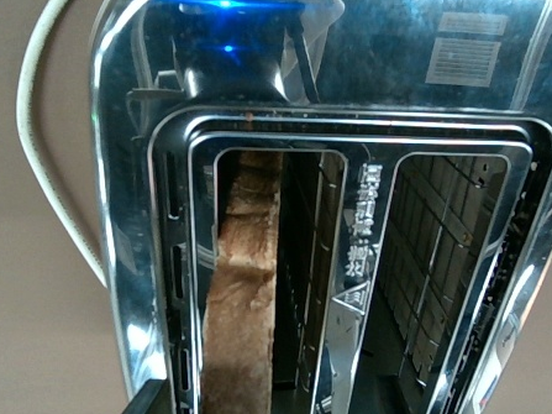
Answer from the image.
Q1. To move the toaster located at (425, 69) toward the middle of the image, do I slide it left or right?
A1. Left

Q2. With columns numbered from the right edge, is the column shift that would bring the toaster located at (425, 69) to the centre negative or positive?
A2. Positive

